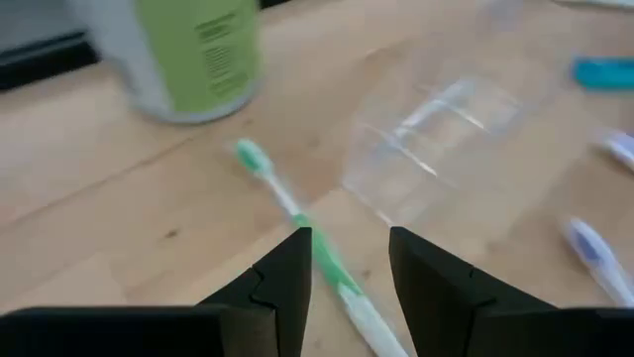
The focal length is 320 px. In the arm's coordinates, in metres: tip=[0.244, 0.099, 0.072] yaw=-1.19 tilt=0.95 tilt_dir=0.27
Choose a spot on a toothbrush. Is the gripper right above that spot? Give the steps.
Toothbrush: pixel (590, 247)
Spot straight below the gripper: (316, 297)
Error right in the image ~ 0.167 m
Error up in the image ~ 0.030 m
Image right, in the arm's axes = (cos(yaw), sin(yaw)) = (cos(-1.19), sin(-1.19)) = (0.372, -0.928)
Image up, in the arm's axes = (-sin(yaw), cos(yaw)) = (0.928, 0.372)
Move = error right * image right + error up * image up = 0.167 * (0.372, -0.928) + 0.030 * (0.928, 0.372) = (0.090, -0.144) m
Goal = tip + move = (0.244, 0.099) + (0.090, -0.144) = (0.334, -0.045) m
Distance to move = sqrt(0.090**2 + (-0.144)**2) = 0.170 m
Lined up (within 0.02 m)? 0.170 >= 0.02, so no
